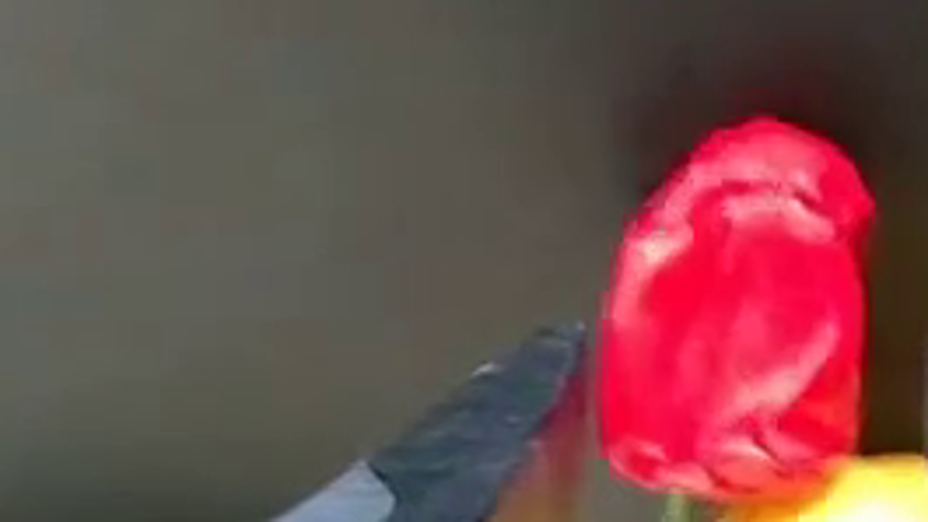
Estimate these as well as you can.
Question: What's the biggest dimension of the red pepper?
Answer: approximately 3.5cm

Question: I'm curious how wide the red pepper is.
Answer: approximately 2.4cm

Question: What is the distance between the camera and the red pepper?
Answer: approximately 10.3cm

